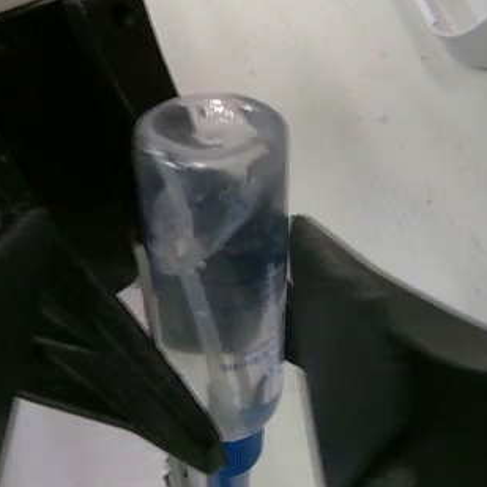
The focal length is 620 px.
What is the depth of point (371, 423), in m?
0.085
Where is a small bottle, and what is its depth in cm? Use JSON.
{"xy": [210, 150], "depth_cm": 13.2}
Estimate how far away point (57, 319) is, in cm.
14.9
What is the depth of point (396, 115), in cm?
38.3
